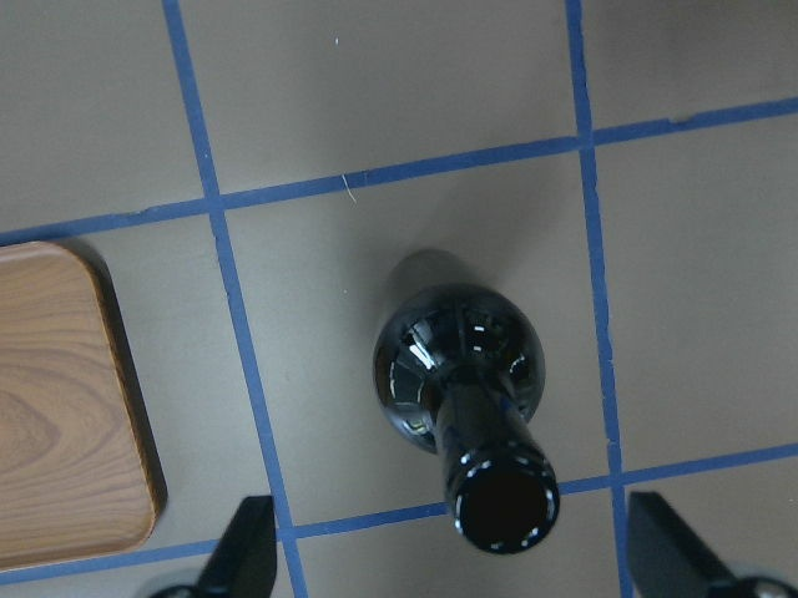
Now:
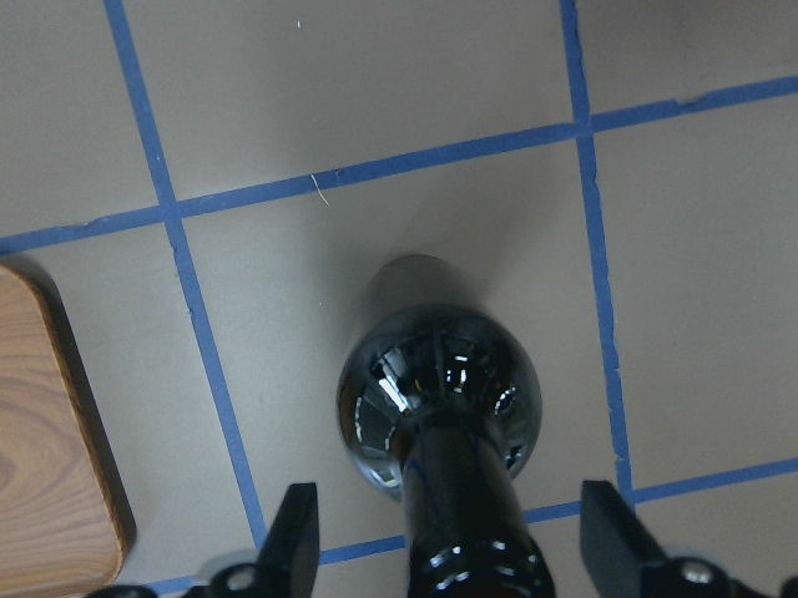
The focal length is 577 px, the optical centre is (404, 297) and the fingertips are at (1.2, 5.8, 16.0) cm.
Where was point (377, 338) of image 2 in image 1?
[406, 312]
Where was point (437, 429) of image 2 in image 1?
[462, 378]
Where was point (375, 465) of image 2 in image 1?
[407, 416]
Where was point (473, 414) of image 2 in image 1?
[490, 368]
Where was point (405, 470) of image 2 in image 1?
[438, 411]
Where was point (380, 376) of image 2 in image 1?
[411, 343]
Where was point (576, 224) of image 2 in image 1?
[577, 227]
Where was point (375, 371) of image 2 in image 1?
[406, 340]
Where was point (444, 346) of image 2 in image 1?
[465, 318]
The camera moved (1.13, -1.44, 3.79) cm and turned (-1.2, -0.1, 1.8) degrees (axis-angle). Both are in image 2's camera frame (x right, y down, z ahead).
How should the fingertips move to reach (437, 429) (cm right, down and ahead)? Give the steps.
Match in image 1: (462, 378)
Lens distortion: small
Without the rotation = (462, 378) rotated by (1.2, 0.1, -1.8) degrees = (465, 364)
Disparity in y = 364 - 429 = -65 px
Pixels from centre = 364 - 297 = 67 px
Depth = (focal length * move down - pixels from centre * move ahead) / disparity = (577 * (-1.44) - 67 * 3.79) / (-65) = (-830.88 - 253.93) / (-65) = -1084.81 / (-65) = 16.7 cm
Right of the camera = (x - centre x) * depth / focal length = (437 - 404) * 16.7 / 577 = 1.0 cm
Down from the camera = (y - centre y) * depth / focal length = (429 - 297) * 16.7 / 577 = 3.8 cm
Offset = (right, down, depth) - fingertips = (1.0, 3.8, 16.7) - (1.2, 5.8, 16.0) = (-0.2, -2.0, 0.7) cm
Is that point where the fingertips would close? no
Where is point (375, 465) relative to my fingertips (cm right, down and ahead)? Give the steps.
Match in image 1: (407, 416)
Lens distortion: small
Without the rotation = (407, 416) rotated by (1.2, 0.1, -1.8) degrees = (412, 403)
Disparity in y = 403 - 465 = -62 px
Pixels from centre = 403 - 297 = 106 px
Depth = (focal length * move down - pixels from centre * move ahead) / disparity = (577 * (-1.44) - 106 * 3.79) / (-62) = (-830.88 - 401.74) / (-62) = -1232.62 / (-62) = 19.9 cm
Right of the camera = (x - centre x) * depth / focal length = (375 - 404) * 19.9 / 577 = -1.0 cm
Down from the camera = (y - centre y) * depth / focal length = (465 - 297) * 19.9 / 577 = 5.8 cm
Offset = (right, down, depth) - fingertips = (-1.0, 5.8, 19.9) - (1.2, 5.8, 16.0) = (-2.2, 0.0, 3.9) cm
Is that point where the fingertips would close? no
